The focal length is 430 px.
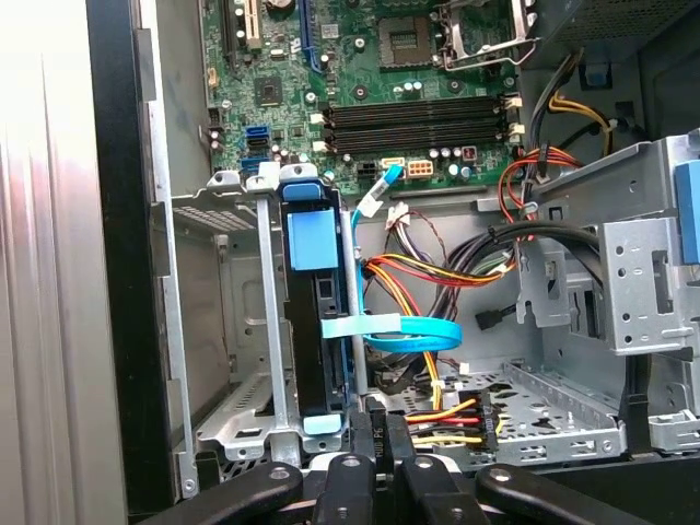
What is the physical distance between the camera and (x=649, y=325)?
0.636ft

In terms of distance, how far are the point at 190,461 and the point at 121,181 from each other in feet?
0.401

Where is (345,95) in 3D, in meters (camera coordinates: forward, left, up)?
(0.341, 0.004, 0.137)

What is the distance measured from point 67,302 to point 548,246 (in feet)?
1.236

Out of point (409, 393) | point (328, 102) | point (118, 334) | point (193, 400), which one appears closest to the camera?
point (118, 334)

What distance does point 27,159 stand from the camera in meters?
0.354

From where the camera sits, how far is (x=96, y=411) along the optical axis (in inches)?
13.85

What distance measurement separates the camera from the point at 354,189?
1.114ft

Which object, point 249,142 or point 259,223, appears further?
point 249,142

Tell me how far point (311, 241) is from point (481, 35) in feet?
0.850

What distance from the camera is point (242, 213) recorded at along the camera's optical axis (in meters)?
0.256

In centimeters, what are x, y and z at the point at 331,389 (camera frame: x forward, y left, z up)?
(20.0, 0.8, -5.6)

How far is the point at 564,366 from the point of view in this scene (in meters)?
0.312

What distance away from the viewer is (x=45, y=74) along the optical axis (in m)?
0.356

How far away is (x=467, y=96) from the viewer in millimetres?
342

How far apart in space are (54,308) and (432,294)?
0.310 m

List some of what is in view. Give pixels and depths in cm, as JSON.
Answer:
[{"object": "disk", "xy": [310, 328], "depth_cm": 20.0}]

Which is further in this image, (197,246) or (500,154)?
(500,154)
